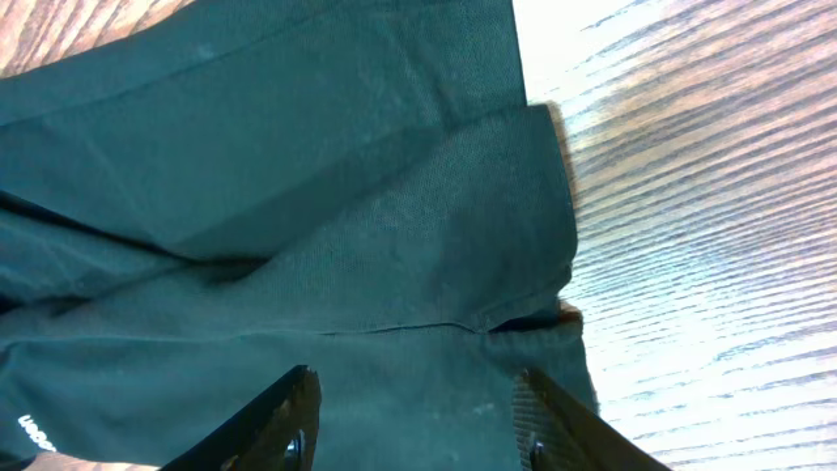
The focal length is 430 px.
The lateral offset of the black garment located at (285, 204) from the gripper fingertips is 6.3 centimetres to the left.
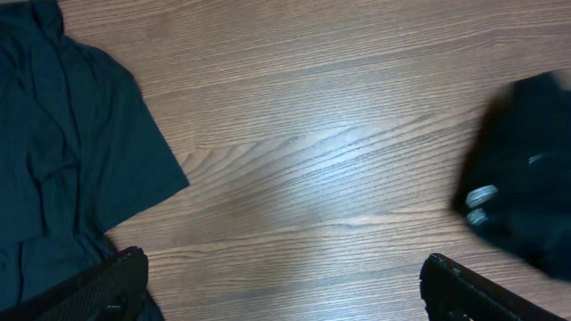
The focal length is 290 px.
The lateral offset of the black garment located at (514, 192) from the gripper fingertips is 26.0 centimetres to the right.
